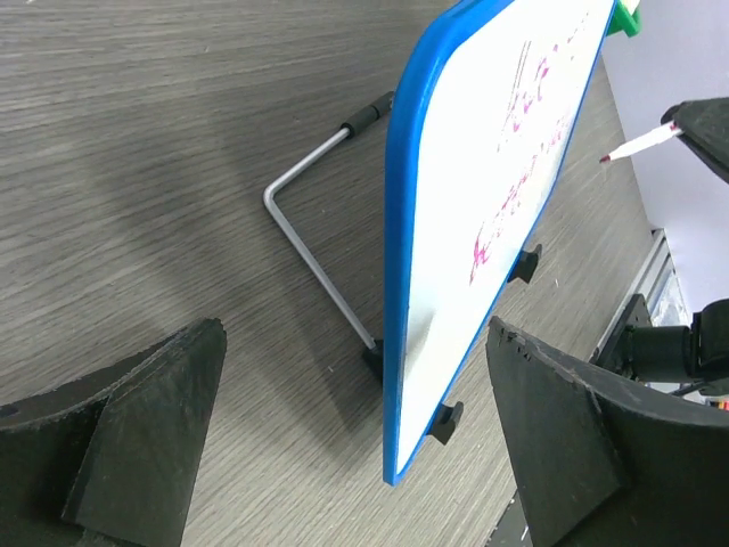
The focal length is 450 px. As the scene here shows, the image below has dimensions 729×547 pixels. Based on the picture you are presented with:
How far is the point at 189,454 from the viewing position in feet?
0.386

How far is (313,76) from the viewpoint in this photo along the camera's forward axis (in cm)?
25.1

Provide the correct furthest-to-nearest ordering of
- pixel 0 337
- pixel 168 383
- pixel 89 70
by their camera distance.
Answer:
1. pixel 89 70
2. pixel 0 337
3. pixel 168 383

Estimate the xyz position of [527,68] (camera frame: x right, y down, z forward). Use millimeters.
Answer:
(53, -68, 145)

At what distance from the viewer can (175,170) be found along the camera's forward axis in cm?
19.1

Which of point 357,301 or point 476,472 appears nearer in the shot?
point 357,301

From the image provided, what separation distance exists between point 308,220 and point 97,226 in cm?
9.8

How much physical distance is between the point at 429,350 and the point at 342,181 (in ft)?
0.412

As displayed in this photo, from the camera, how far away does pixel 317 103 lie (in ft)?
0.821

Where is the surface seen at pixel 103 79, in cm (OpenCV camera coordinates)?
(-10.4, -7.8, 17.6)

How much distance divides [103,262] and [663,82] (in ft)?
2.392

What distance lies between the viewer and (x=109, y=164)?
17.3 cm

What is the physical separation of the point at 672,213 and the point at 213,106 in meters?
0.721

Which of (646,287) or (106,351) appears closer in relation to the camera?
(106,351)

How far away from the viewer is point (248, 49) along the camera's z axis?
224 mm

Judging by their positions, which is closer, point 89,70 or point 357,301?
point 89,70

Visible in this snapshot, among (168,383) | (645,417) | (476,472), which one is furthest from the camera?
(476,472)

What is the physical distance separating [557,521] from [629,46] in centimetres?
72.0

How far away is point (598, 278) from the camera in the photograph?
0.500m

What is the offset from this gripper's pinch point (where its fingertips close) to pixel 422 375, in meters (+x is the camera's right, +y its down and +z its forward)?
(0.025, 0.020, 0.021)

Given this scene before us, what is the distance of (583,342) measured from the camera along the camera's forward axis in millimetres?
452

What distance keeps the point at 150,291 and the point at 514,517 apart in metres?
0.294

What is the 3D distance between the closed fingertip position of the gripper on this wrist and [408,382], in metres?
0.026

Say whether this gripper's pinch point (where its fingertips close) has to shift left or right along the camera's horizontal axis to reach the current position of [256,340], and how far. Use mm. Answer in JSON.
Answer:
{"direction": "left", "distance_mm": 47}

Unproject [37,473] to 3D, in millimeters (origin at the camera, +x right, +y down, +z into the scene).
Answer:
(-46, 28, 62)

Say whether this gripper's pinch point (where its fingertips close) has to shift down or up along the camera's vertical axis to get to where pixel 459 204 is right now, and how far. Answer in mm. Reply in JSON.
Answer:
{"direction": "up", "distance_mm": 39}

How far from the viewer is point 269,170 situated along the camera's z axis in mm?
223
